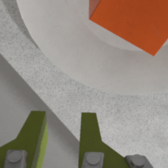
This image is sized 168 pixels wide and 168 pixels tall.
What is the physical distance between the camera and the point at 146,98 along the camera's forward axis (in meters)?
0.268

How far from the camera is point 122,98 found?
0.880ft

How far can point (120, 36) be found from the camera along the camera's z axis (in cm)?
15.1

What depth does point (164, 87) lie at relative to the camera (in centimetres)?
24.1

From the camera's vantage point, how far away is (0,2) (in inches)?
8.23
